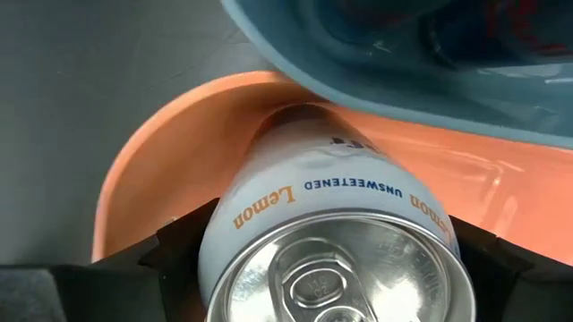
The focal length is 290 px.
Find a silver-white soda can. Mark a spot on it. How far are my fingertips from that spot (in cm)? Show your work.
Where the fingertips would meet: at (316, 214), depth ≈ 11.0 cm
Silver-white soda can: at (329, 246), depth ≈ 6.1 cm
Forward = object depth − fingertip depth = 6.1 − 11.0 = -4.9 cm
Right of the fingertips ≈ -0.2 cm
Down from the fingertips ≈ -0.2 cm
Straight-line distance = √(forward² + right² + down²) = √((-4.9)² + (-0.2)² + (-0.2)²) = 4.9 cm
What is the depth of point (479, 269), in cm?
6.7
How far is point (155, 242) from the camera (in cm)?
7.0
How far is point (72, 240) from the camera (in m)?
0.208
